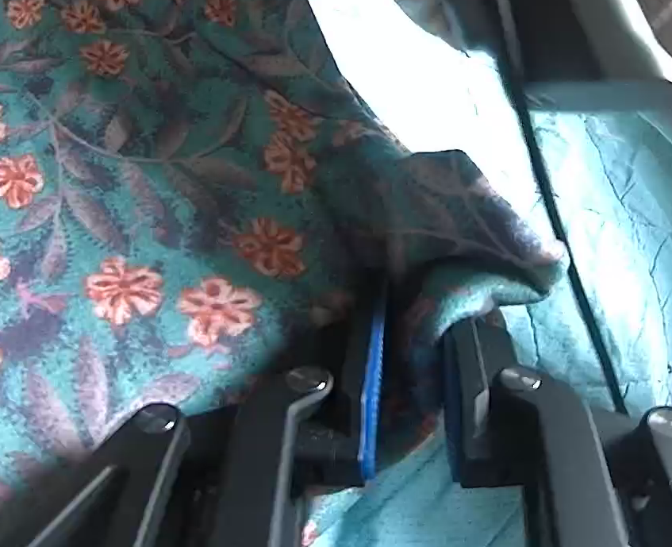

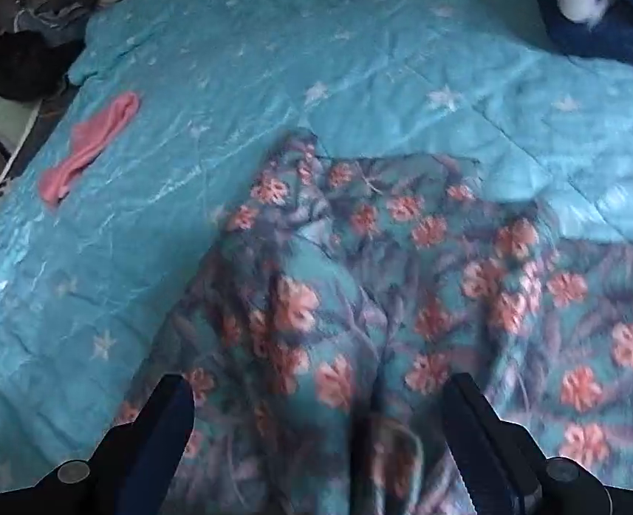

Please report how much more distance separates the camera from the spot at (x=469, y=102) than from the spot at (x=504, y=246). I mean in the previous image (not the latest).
Estimated 13.8 centimeters.

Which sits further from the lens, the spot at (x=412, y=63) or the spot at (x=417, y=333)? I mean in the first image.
The spot at (x=412, y=63) is further away.

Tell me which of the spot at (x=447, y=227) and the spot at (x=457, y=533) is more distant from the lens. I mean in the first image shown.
Looks like the spot at (x=457, y=533).

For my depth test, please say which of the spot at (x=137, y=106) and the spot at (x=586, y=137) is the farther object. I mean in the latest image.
The spot at (x=137, y=106) is the farther one.

